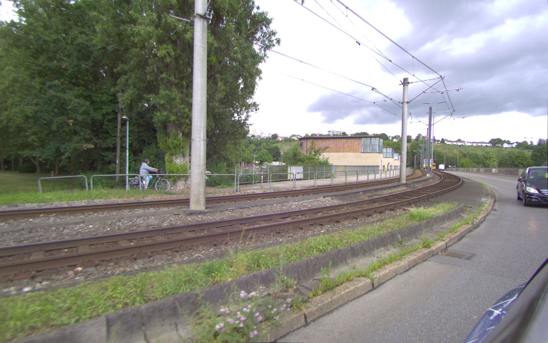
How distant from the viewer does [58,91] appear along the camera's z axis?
15811 millimetres

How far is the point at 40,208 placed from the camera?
8.43 metres

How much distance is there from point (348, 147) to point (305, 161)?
22.0 m

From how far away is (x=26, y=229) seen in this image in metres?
5.71

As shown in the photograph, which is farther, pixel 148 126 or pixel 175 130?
pixel 148 126

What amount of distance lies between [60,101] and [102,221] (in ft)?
46.5

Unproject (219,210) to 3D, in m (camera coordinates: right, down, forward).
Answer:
(-1.47, 1.19, 8.26)

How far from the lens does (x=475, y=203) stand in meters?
10.5

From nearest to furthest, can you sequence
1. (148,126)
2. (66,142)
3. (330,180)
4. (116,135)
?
(66,142)
(116,135)
(148,126)
(330,180)

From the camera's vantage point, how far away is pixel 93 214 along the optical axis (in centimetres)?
724

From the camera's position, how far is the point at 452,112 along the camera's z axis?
27796 millimetres

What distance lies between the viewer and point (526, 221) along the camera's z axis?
26.5 feet

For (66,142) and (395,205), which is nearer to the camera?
(395,205)

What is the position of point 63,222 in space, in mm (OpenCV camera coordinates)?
(-4468, 1128, 6114)

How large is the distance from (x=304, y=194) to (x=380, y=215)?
4.52 m

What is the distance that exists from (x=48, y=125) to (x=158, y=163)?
636 centimetres

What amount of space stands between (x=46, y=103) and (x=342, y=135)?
123 ft

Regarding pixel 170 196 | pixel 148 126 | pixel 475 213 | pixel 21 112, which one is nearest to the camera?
pixel 475 213

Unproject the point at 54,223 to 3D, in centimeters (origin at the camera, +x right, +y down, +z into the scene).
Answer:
(-461, 114, 606)

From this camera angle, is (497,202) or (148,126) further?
(148,126)

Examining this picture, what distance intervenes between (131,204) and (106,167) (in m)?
11.4

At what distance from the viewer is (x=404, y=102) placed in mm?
18988

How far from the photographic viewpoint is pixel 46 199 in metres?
9.71
